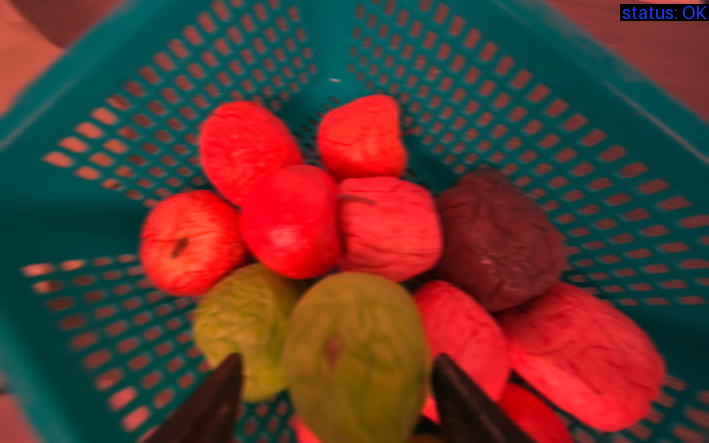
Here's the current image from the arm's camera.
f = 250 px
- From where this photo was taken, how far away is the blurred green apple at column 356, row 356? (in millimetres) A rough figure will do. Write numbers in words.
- eighty millimetres
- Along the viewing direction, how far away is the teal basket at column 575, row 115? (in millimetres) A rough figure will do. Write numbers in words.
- one hundred fifteen millimetres
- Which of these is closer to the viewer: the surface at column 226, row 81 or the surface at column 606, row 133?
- the surface at column 606, row 133
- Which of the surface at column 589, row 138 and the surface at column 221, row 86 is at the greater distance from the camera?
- the surface at column 221, row 86
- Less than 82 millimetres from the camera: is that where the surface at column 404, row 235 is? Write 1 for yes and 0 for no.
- 0
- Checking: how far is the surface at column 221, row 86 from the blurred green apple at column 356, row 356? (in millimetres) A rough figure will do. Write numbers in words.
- one hundred seventy-one millimetres
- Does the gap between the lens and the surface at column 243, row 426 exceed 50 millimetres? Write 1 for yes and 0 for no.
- 1
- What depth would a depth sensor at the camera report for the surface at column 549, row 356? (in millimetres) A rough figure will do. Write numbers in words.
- one hundred thirty millimetres
